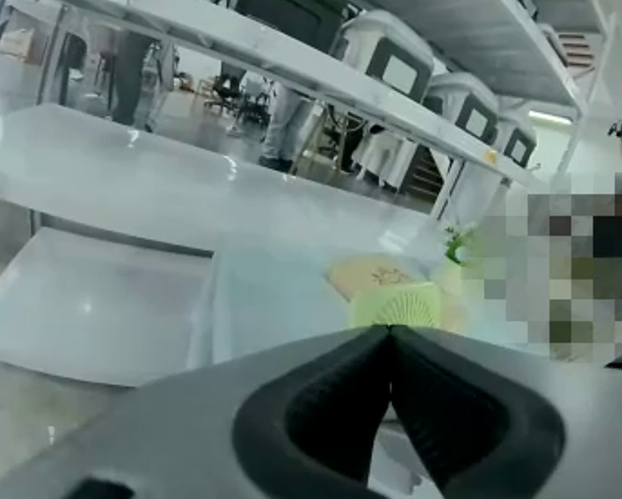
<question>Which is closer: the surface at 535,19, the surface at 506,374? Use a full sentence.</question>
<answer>Between the surface at 506,374 and the surface at 535,19, the nearer to the camera turns out to be the surface at 506,374.</answer>
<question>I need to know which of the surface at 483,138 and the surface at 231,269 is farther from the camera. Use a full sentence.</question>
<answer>In this photo, of the surface at 483,138 and the surface at 231,269, the more distant one is the surface at 483,138.</answer>
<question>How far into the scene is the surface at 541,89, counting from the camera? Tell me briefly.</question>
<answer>The depth of the surface at 541,89 is 79.5 cm.</answer>
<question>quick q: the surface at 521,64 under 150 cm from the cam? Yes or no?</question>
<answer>yes</answer>
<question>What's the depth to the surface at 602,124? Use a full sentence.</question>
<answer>The camera sees the surface at 602,124 at a depth of 248.3 cm.</answer>
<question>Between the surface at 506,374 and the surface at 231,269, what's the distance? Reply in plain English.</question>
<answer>Straight-line distance, the surface at 506,374 to the surface at 231,269: 44.7 cm.</answer>
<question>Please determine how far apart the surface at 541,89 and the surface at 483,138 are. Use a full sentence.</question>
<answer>The segment joining the surface at 541,89 and the surface at 483,138 has a length of 45.7 cm.</answer>
